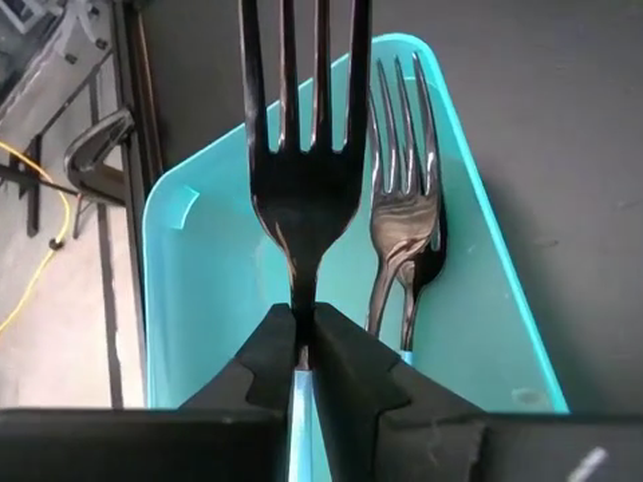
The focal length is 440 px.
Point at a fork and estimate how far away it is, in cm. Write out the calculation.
Location: (407, 206)
Edges: (373, 207), (444, 208)
Size in the image = sqrt((444 - 373)**2 + (208 - 207)**2) = 71 px
Actual size ~ 2.3 cm
Distance from the camera = focal length * actual size / size in the image = 440 * 2.3 / 71 = 14.3 cm
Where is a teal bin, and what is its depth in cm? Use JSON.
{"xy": [217, 281], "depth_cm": 20.7}
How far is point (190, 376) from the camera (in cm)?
18.0
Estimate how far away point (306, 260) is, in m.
0.099
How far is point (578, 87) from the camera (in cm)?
15.6
